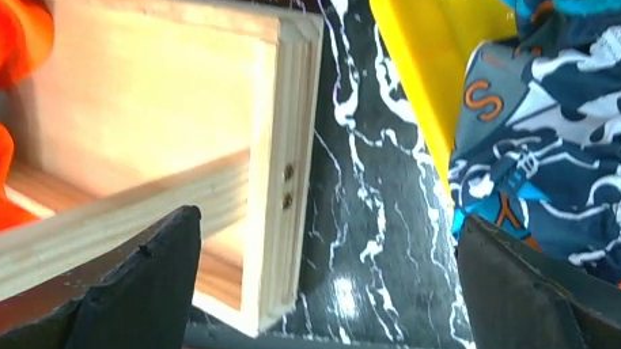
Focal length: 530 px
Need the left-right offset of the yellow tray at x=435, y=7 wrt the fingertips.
That's 6.1 cm to the right.
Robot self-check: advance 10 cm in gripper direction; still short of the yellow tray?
yes
